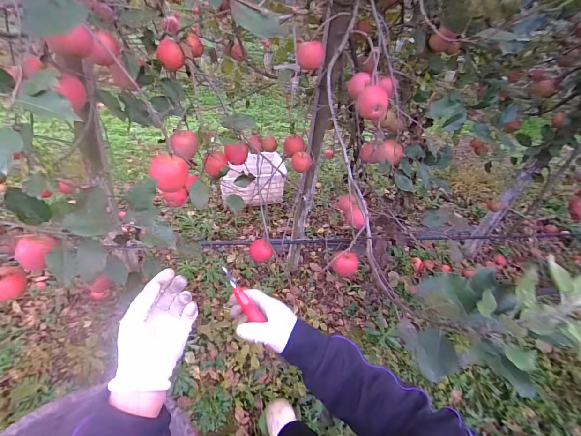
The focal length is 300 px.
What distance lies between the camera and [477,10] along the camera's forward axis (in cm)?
43.8

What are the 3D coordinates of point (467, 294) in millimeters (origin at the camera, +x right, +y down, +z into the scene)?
(214, 92, 358)

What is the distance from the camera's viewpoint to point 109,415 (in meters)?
0.308

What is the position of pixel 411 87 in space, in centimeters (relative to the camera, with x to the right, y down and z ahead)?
(41.2, -44.2, 101.0)

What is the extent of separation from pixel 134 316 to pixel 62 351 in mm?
1327

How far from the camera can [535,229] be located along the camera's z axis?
2.147m

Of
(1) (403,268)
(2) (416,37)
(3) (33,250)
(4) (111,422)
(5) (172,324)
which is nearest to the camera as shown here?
(4) (111,422)

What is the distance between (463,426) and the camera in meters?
0.349

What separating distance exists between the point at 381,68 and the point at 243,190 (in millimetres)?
1556

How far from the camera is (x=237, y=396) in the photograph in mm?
1297

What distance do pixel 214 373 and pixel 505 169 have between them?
2572 mm

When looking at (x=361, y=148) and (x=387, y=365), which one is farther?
(x=387, y=365)

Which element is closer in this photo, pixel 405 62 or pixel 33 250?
pixel 33 250

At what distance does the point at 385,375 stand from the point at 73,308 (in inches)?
68.97

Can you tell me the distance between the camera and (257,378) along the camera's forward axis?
1336 mm

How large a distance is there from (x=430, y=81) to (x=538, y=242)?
7.107ft

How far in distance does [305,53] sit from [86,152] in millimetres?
993

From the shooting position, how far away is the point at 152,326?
0.357 meters

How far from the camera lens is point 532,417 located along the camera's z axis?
4.744 ft

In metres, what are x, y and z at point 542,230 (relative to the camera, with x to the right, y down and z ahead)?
(1.846, 0.091, 2.172)

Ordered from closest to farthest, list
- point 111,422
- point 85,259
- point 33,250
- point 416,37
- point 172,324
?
1. point 111,422
2. point 172,324
3. point 85,259
4. point 33,250
5. point 416,37

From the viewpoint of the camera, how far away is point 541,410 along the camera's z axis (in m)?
1.472

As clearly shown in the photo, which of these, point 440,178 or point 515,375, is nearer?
point 515,375
